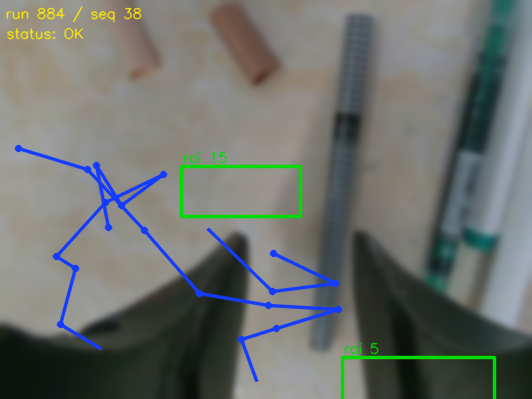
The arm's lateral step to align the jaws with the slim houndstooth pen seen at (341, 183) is 15 mm to the right.
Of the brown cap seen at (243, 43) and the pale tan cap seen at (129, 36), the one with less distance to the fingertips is the brown cap.
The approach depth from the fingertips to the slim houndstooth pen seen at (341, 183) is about 26 mm.
